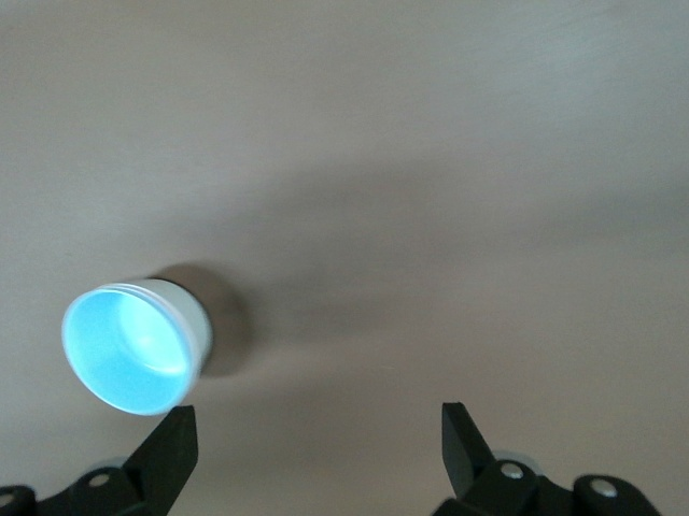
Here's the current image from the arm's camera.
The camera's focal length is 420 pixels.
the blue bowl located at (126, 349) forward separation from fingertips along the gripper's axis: 22.3 cm
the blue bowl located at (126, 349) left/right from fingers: 19.5 cm to the left
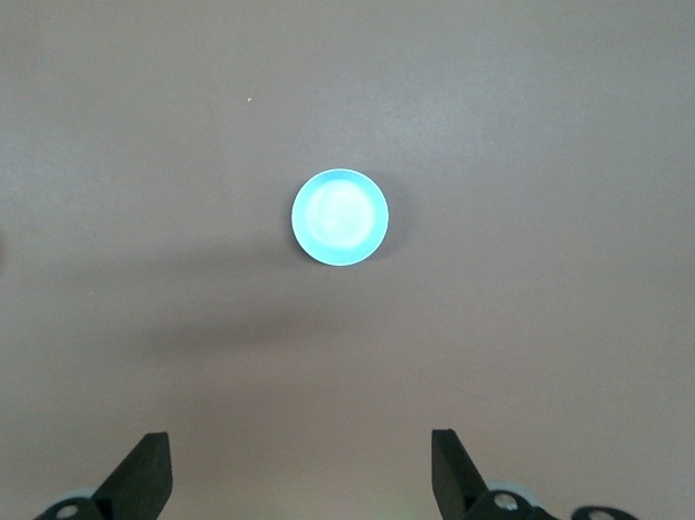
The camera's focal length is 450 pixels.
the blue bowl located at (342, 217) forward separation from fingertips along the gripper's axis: 43.7 cm
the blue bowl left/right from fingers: 3.0 cm to the right
